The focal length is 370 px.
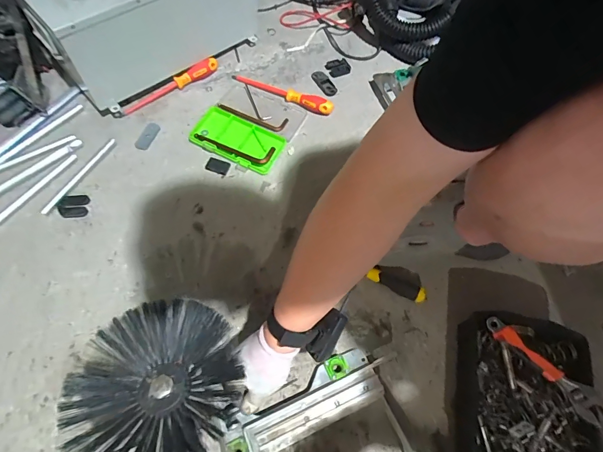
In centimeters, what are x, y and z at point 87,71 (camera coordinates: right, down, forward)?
(-43.3, -31.2, 74.0)

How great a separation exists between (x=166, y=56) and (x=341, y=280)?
738 mm

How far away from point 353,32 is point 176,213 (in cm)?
67.6

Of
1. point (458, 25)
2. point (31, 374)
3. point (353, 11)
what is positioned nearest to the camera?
point (458, 25)

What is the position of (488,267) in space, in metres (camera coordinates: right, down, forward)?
(0.349, 0.078, 0.685)

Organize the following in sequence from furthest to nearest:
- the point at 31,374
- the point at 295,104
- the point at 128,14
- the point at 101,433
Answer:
the point at 295,104 → the point at 128,14 → the point at 31,374 → the point at 101,433

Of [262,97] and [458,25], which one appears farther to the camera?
[262,97]

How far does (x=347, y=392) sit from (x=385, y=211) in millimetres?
326

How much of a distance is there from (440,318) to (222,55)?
0.76 metres

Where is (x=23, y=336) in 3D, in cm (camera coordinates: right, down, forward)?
(-44.4, 17.6, 58.5)

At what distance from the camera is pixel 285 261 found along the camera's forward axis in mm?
665

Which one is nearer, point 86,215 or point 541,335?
point 541,335

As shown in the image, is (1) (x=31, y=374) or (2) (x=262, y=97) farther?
(2) (x=262, y=97)

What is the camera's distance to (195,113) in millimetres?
817

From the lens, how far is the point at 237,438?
519mm

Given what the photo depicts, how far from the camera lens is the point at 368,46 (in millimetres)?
949

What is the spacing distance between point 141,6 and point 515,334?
839 millimetres

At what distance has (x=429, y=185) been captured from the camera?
346 millimetres

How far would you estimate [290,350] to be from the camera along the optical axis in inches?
18.30

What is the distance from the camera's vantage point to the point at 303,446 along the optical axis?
544 mm

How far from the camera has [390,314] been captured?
639mm

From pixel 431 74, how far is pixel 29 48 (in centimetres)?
90.4

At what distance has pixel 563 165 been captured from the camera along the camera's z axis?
0.748ft
